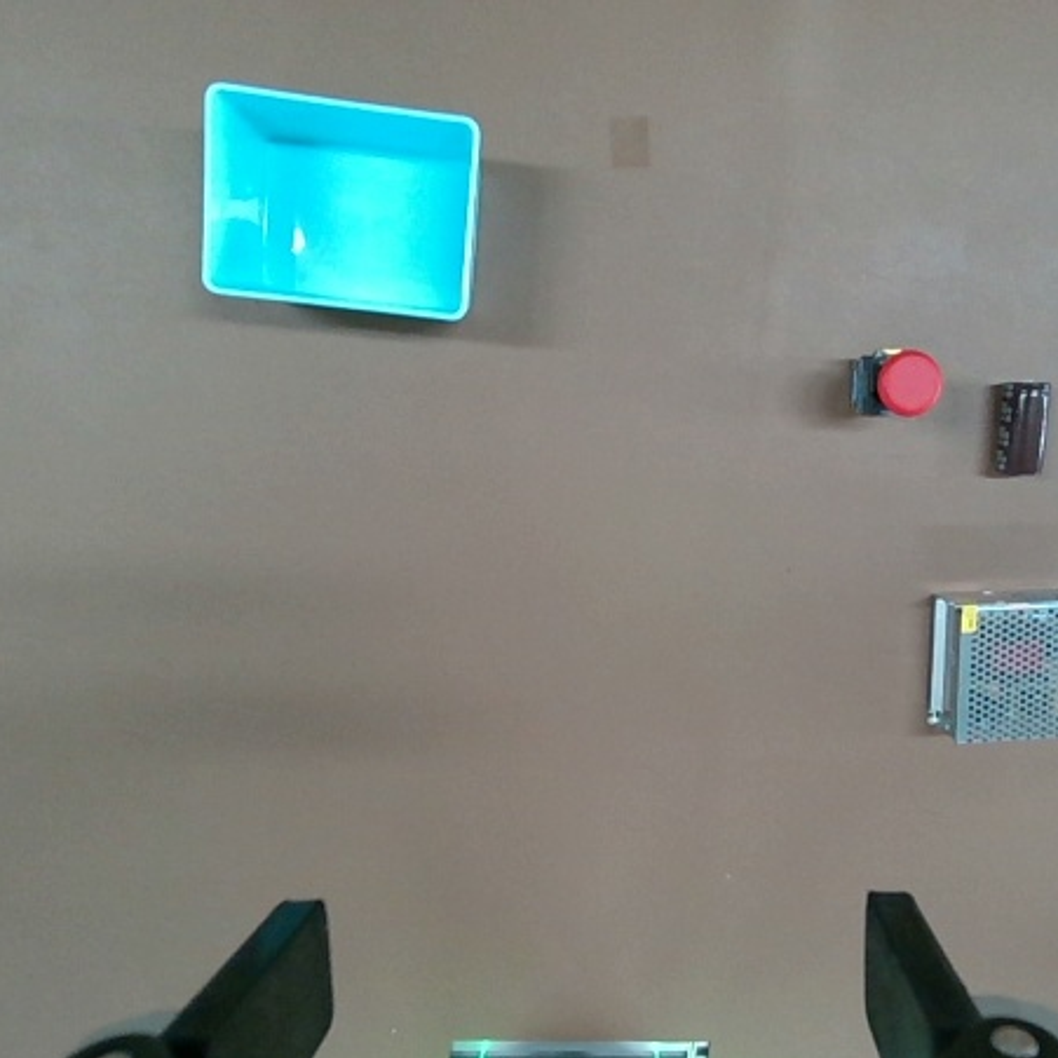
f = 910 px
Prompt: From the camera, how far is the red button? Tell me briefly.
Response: It's roughly 53.0 centimeters from the lens.

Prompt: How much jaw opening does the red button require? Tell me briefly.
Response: The red button: about 3.8 centimeters.

